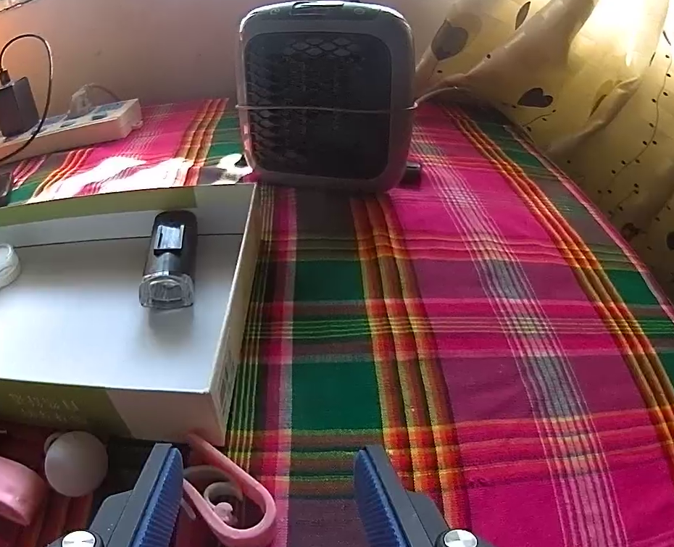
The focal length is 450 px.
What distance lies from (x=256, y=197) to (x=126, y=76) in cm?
44.6

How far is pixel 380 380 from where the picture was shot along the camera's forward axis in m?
0.189

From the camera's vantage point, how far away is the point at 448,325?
0.711ft

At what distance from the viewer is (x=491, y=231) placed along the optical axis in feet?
0.954

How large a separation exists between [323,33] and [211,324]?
18.6cm

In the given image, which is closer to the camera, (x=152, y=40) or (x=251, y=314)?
(x=251, y=314)

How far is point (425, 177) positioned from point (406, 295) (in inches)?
5.89

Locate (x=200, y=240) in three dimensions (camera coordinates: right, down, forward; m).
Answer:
(-0.082, -0.021, 0.261)

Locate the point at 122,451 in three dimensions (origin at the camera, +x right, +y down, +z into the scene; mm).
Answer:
(-84, 70, 152)

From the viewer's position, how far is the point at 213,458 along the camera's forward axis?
13.8 cm

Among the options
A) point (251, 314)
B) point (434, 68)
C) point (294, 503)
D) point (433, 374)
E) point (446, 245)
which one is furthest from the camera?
point (434, 68)

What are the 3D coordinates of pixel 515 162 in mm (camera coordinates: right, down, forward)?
(173, -110, 397)

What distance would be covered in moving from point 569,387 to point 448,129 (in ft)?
1.109

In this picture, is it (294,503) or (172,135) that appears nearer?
(294,503)

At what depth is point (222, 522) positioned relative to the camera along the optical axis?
0.393 ft

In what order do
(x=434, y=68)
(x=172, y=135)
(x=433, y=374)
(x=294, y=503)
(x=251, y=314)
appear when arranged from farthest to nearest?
(x=434, y=68) → (x=172, y=135) → (x=251, y=314) → (x=433, y=374) → (x=294, y=503)

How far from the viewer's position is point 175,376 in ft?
0.599

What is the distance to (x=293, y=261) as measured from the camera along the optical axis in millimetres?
253

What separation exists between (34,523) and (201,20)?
57.1 cm

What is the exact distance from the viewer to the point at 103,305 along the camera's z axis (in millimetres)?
216

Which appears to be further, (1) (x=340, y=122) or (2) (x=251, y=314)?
(1) (x=340, y=122)

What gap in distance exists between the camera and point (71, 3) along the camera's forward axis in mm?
455

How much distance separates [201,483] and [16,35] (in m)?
0.684
